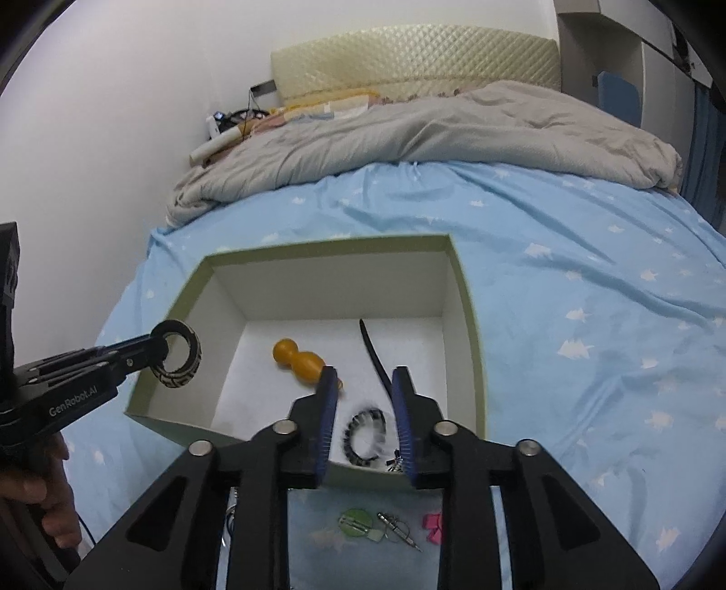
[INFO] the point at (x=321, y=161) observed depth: 22.6 in
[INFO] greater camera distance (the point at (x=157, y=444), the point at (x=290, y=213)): the point at (x=290, y=213)
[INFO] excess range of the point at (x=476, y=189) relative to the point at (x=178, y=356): 9.6 in
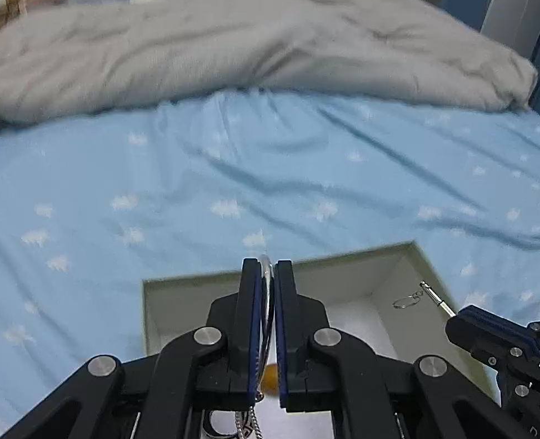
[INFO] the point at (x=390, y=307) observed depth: 13.6 in
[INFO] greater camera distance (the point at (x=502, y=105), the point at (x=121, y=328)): the point at (x=502, y=105)
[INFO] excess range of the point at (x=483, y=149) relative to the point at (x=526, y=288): 9.1 in
